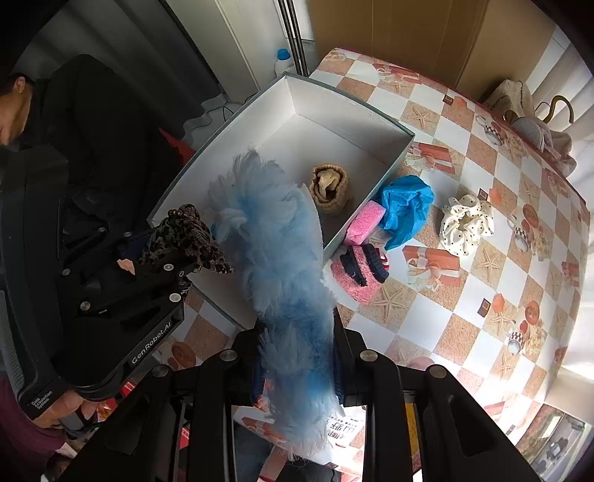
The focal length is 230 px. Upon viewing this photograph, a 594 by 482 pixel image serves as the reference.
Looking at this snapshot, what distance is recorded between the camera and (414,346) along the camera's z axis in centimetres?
26.8

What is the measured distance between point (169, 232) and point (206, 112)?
120.1cm

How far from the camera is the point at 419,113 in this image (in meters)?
0.311

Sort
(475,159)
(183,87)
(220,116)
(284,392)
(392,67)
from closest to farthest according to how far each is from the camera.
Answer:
(284,392) → (475,159) → (392,67) → (183,87) → (220,116)

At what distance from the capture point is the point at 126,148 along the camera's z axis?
1.316ft

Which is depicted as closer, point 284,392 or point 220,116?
point 284,392

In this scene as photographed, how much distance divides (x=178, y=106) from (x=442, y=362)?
1329 mm

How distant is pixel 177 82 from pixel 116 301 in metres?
1.134

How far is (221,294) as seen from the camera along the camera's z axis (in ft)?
0.835

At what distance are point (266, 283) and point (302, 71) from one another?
3.026 ft

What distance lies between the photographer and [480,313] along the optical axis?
0.836 ft

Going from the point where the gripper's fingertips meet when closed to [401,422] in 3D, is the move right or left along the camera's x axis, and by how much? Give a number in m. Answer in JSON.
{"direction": "right", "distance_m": 0.027}

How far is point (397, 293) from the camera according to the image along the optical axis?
11.18 inches

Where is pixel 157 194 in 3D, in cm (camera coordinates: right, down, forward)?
(-37.0, -15.4, 50.2)

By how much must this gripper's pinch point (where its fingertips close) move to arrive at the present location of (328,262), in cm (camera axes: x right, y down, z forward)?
(3.8, -2.5, 17.4)

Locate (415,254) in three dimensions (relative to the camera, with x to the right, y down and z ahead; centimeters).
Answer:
(16.1, 0.1, 28.7)

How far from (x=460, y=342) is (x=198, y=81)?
53.30 inches

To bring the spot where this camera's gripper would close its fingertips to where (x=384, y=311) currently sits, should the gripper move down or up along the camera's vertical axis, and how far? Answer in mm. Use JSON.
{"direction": "down", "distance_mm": 40}

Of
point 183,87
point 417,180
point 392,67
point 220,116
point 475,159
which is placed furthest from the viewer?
point 220,116

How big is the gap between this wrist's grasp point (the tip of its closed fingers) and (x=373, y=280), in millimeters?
151

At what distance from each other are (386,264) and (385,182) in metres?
0.094

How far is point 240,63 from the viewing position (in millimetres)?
701

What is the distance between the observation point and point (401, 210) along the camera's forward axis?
0.247 m

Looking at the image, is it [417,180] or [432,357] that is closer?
[417,180]

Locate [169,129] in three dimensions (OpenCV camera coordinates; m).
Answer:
(-0.650, -0.623, 0.895)

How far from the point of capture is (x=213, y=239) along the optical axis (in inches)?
5.47

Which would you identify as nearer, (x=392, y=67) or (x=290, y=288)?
(x=290, y=288)
